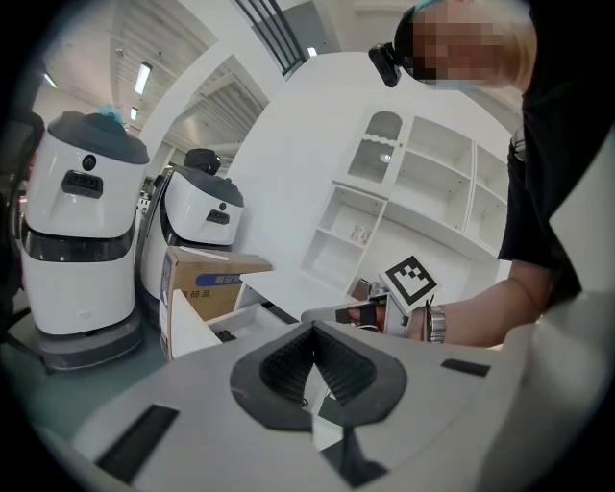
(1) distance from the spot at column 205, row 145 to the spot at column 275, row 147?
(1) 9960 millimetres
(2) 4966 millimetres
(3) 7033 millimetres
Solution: (2) 4966 millimetres
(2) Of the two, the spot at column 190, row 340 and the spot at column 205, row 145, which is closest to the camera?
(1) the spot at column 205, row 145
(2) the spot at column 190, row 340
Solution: (2) the spot at column 190, row 340
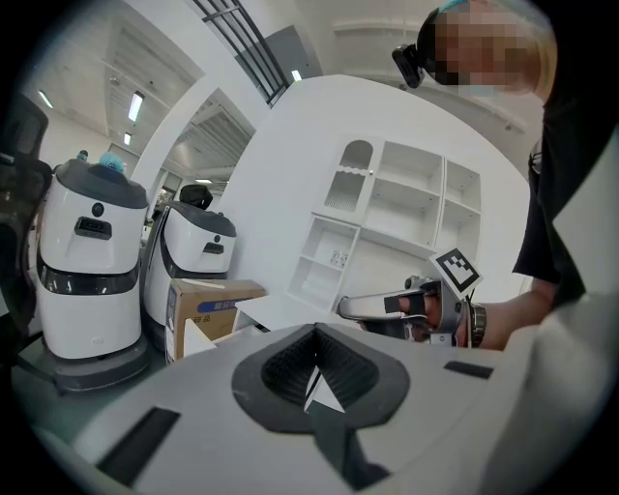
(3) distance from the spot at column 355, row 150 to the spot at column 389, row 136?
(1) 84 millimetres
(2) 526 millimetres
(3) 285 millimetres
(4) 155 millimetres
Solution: (2) 526 millimetres
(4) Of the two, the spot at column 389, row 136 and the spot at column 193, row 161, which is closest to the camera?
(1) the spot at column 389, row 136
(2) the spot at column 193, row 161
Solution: (1) the spot at column 389, row 136
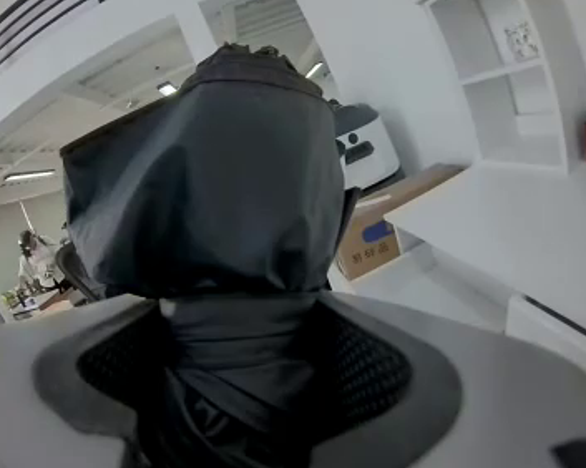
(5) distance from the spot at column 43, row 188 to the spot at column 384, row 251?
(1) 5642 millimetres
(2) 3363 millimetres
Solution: (1) 5642 millimetres
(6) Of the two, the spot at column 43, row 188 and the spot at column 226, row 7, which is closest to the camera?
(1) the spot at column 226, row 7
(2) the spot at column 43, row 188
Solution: (1) the spot at column 226, row 7
